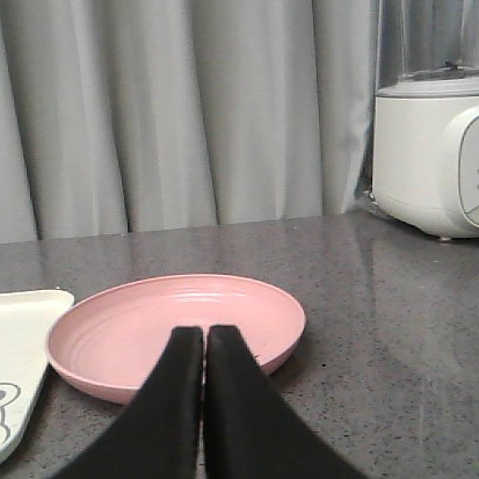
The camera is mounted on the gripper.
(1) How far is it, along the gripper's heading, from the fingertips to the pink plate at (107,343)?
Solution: 29.2 cm
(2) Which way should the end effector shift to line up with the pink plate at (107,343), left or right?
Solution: left
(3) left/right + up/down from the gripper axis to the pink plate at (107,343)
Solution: left: 7.6 cm and down: 18.2 cm
